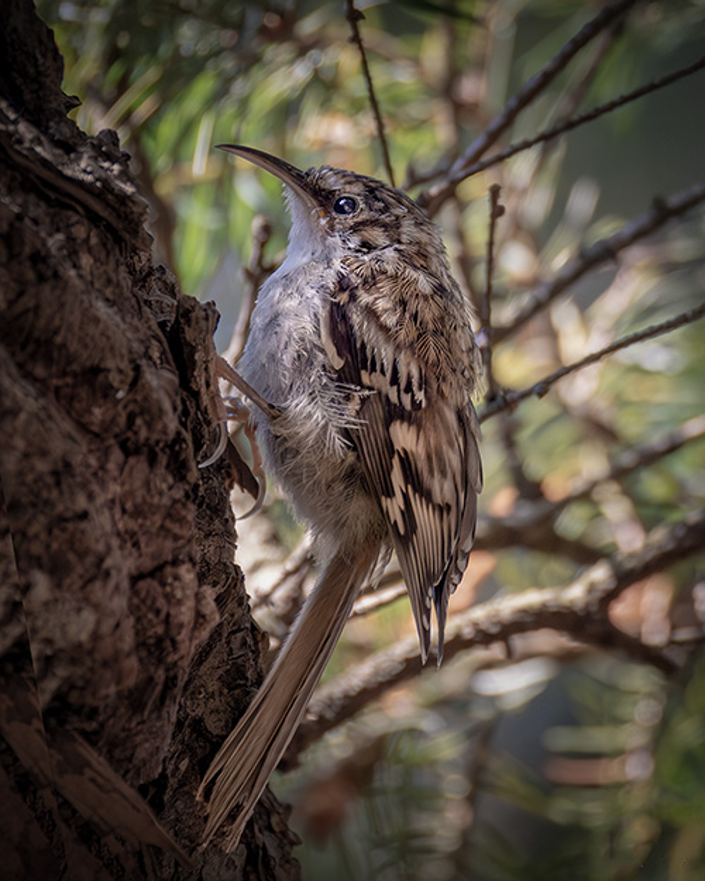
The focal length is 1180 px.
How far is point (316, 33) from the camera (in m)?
0.26
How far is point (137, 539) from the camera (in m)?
0.14
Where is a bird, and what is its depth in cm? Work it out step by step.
Pixel: (351, 437)
Endpoints: (233, 849), (385, 183)
Size in pixels = √((385 - 233)² + (849 - 183)²) = 683 px
Real size ≈ 11.7 cm
Depth = focal length · real size / size in pixels = 1180 · 11.7 / 683 = 20.2 cm
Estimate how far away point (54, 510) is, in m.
0.13
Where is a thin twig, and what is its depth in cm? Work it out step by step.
Pixel: (488, 291)
Endpoints: (488, 398), (494, 183)
Size in pixels = √((494 - 488)² + (398 - 183)²) = 215 px
Real size ≈ 3.8 cm
Depth = focal length · real size / size in pixels = 1180 · 3.8 / 215 = 20.9 cm
